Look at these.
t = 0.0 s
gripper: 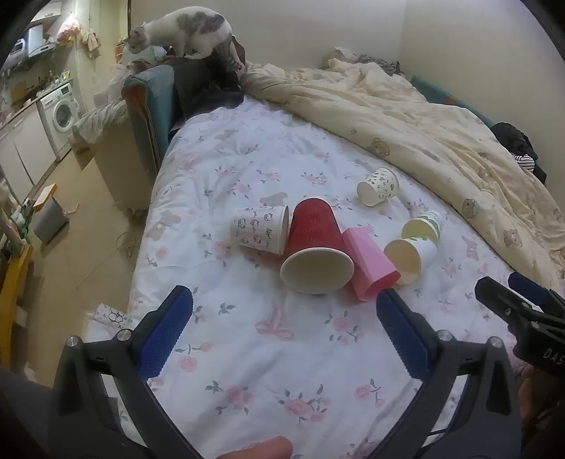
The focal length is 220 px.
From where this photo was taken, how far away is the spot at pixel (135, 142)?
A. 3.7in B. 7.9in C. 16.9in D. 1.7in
C
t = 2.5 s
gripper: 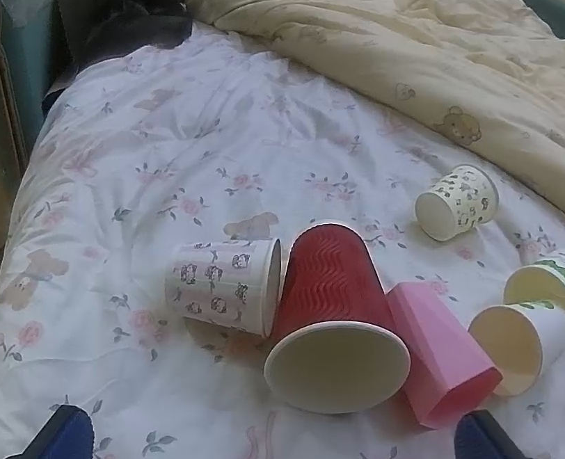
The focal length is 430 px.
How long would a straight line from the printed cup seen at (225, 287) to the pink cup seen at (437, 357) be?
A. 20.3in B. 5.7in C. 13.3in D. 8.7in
B
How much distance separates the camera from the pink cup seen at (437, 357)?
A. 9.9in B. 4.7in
A
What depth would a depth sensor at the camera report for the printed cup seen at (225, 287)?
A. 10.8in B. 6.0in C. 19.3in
A
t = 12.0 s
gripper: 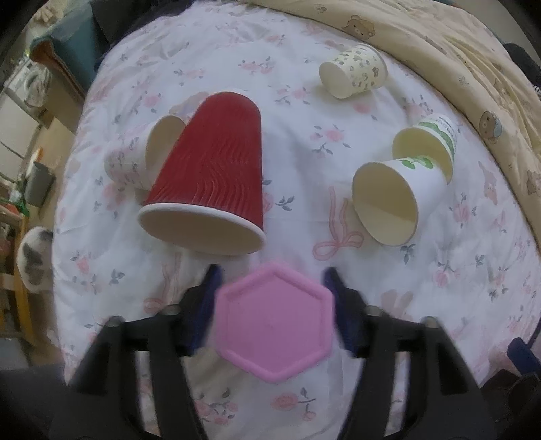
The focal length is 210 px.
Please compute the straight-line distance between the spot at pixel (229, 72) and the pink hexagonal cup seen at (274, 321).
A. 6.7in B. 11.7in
B
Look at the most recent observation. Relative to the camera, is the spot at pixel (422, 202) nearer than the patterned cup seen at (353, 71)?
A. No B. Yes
B
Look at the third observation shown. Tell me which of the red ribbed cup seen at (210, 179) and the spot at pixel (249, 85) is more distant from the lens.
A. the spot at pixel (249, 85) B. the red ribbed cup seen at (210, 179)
A
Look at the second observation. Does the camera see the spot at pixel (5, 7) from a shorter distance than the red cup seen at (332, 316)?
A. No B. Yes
A
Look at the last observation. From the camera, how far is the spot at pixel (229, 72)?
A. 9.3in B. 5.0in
A
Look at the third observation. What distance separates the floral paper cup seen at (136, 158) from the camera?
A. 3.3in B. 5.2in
B
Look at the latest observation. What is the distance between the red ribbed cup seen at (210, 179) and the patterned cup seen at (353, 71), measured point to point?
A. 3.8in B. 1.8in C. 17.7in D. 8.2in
D
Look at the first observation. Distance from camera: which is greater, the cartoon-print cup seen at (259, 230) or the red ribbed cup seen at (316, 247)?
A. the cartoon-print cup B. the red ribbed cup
A
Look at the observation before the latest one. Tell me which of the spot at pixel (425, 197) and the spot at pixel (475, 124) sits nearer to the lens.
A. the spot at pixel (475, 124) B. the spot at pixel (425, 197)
B
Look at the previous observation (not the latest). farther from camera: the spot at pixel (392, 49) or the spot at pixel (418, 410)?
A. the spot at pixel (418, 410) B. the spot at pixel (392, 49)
B
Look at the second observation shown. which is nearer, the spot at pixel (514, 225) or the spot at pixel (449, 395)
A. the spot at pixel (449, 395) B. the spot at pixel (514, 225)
A
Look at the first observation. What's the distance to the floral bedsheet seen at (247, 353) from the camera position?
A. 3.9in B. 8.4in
B
